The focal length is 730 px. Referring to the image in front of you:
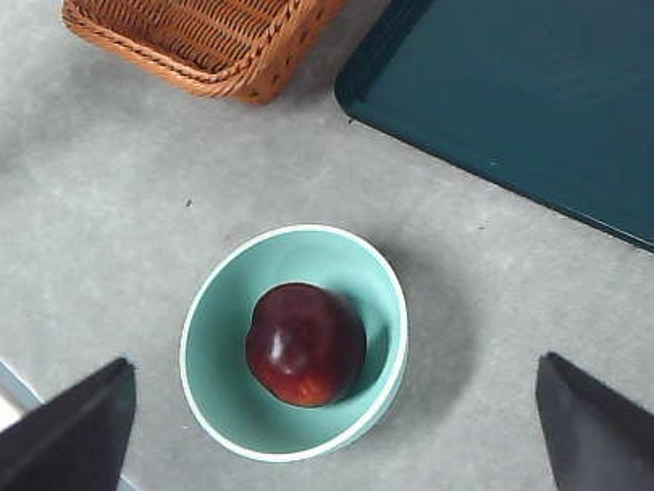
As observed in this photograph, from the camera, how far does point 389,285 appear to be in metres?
0.365

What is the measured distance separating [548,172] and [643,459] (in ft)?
1.095

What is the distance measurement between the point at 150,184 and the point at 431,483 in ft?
0.893

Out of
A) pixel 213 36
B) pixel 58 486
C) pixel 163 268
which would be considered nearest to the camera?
pixel 58 486

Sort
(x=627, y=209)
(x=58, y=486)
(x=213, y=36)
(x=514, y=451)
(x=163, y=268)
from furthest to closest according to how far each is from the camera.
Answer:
(x=213, y=36) > (x=163, y=268) > (x=627, y=209) > (x=514, y=451) > (x=58, y=486)

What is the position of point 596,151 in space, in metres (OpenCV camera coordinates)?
(0.149, -0.052, 0.399)

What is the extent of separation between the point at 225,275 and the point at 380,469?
0.129 metres

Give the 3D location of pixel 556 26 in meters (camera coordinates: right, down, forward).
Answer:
(0.141, -0.135, 0.440)

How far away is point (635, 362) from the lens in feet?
1.162

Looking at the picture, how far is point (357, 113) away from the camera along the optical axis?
464 millimetres

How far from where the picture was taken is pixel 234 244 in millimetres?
461

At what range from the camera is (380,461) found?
1.241 feet

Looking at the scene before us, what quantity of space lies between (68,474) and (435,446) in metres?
0.295

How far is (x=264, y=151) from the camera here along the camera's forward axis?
1.584ft

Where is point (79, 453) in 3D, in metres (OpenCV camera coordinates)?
(-0.034, 0.028, 0.102)

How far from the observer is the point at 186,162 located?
0.501m

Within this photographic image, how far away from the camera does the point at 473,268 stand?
401 millimetres

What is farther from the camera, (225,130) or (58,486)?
(225,130)

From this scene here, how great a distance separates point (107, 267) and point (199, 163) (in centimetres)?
9.2

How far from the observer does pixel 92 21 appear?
19.67 inches

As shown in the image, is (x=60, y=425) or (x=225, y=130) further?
(x=225, y=130)

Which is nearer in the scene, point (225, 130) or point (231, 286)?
point (231, 286)

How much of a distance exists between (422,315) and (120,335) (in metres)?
0.191
